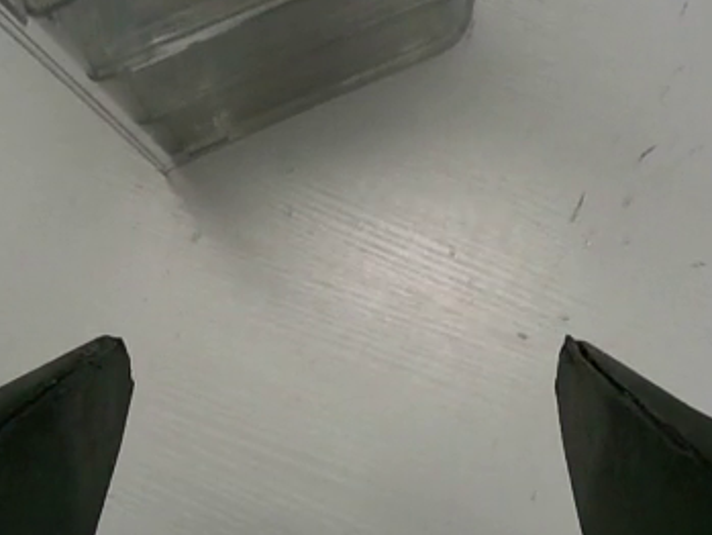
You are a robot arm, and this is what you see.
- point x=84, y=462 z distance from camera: 13 centimeters.
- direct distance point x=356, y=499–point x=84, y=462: 26 centimeters.
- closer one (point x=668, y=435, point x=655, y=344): Point x=668, y=435.
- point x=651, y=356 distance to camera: 38 centimeters.
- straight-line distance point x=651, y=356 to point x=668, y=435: 30 centimeters.
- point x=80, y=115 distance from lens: 41 centimeters.
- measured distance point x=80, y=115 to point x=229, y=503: 21 centimeters.
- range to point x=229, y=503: 38 centimeters.
